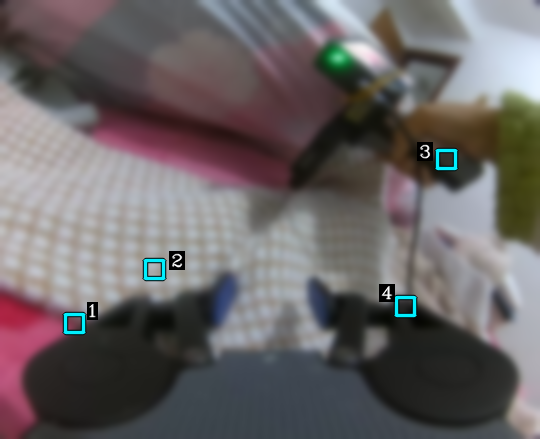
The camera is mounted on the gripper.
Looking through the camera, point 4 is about 8 cm away.
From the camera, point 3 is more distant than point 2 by 5 cm.
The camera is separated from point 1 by 7 cm.
